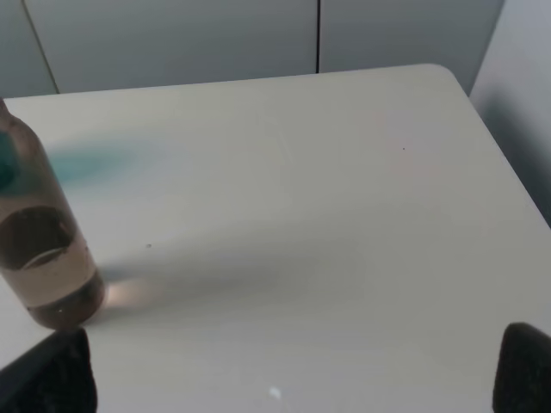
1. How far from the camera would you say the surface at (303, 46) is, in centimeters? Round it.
about 75cm
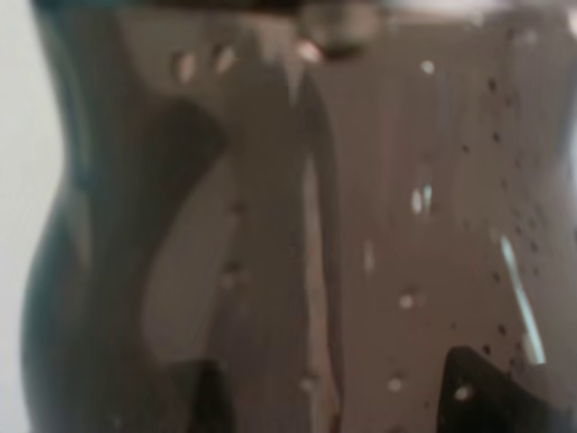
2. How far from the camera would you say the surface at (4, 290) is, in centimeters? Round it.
about 22cm
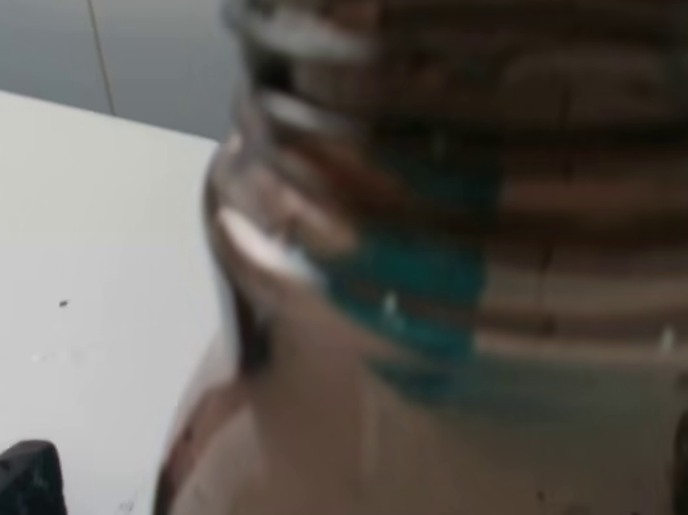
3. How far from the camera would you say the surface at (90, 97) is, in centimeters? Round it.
about 70cm
